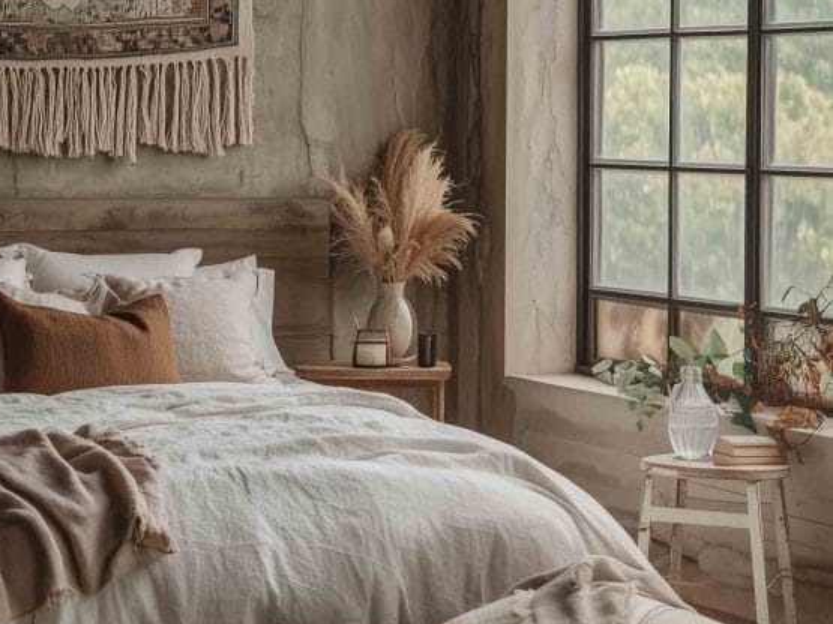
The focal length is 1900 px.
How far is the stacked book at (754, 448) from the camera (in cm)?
491.4
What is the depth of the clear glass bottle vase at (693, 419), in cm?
502.3
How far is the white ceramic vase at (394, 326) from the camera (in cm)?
620.3
